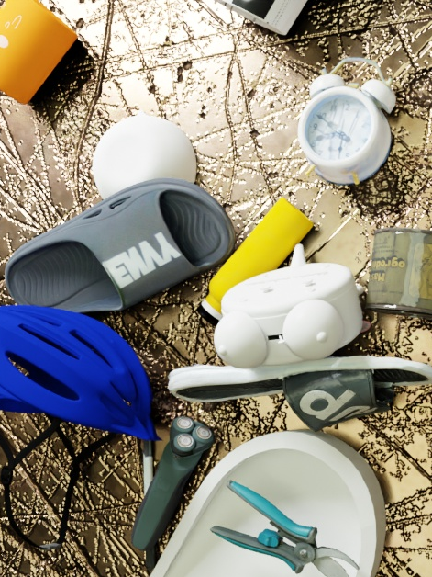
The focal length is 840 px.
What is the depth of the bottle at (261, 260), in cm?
84.9
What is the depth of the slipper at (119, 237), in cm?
85.4
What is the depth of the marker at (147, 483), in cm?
88.3
